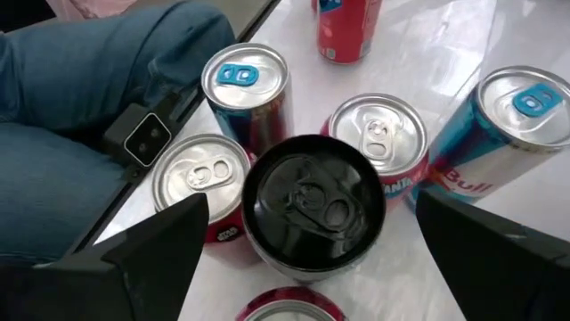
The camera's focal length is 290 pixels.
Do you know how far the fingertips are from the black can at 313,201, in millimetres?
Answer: 5 mm
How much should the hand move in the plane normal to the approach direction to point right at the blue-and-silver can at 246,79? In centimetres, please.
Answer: left 3.3 cm, up 3.9 cm
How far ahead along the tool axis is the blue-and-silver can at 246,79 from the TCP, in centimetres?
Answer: 8.2 cm
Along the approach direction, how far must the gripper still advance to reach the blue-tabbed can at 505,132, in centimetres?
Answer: 4.4 cm
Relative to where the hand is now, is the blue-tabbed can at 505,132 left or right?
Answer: right
